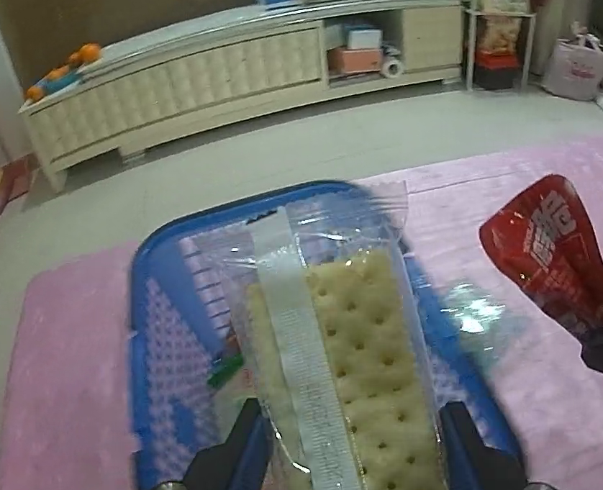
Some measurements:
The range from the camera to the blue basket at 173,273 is 31.6 cm.
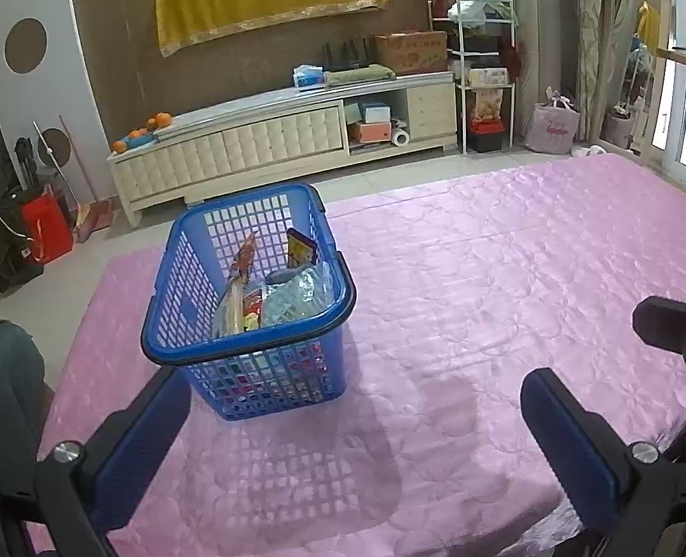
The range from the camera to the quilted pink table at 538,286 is 45.9 cm.
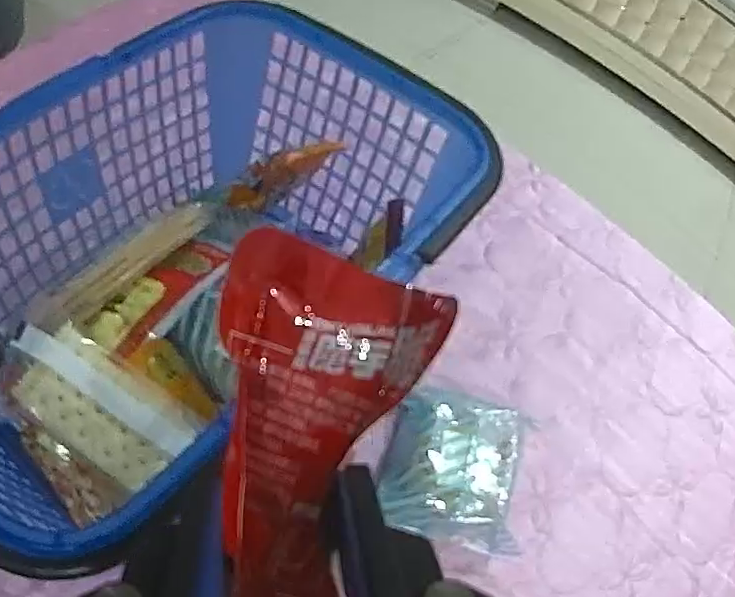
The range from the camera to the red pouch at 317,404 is 11.3 cm.
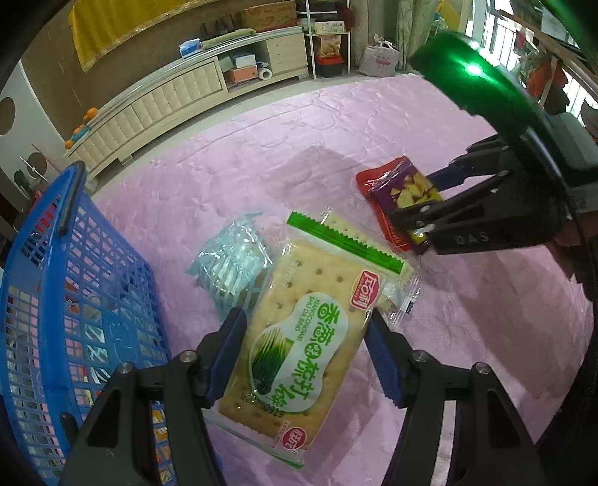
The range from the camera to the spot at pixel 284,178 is 22.9 cm.
